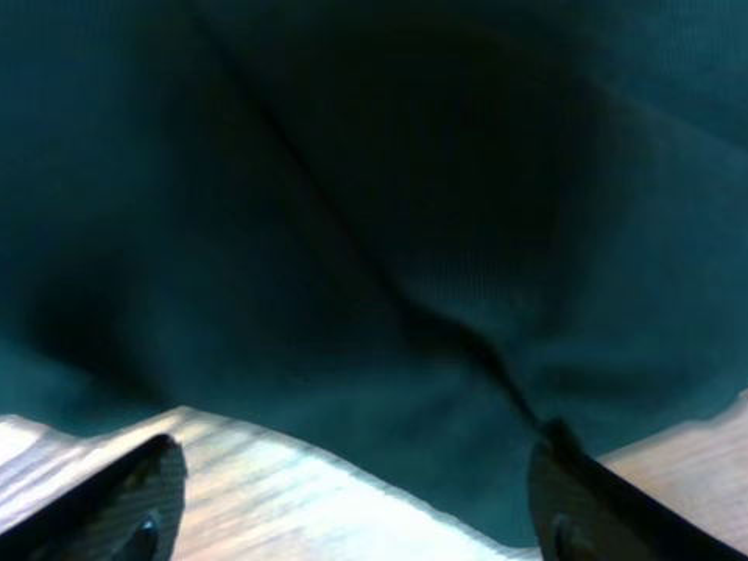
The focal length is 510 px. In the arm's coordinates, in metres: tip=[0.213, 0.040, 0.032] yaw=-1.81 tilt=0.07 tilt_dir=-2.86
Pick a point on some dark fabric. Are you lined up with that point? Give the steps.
Dark fabric: pixel (116, 275)
Spot straight below the gripper: (350, 338)
Error right in the picture ~ -0.058 m
Error up in the picture ~ 0.018 m
Picture right, in the arm's axes = (cos(yaw), sin(yaw)) = (cos(-1.81), sin(-1.81)) = (-0.237, -0.972)
Picture up, in the arm's axes = (-sin(yaw), cos(yaw)) = (0.972, -0.237)
Move = error right * picture right + error up * picture up = -0.058 * (-0.237, -0.972) + 0.018 * (0.972, -0.237) = (0.031, 0.052) m
Goal = tip + move = (0.213, 0.040) + (0.031, 0.052) = (0.244, 0.092) m
Distance to move = sqrt(0.031**2 + 0.052**2) = 0.061 m
Lined up (within 0.02 m)? 0.061 >= 0.02, so no
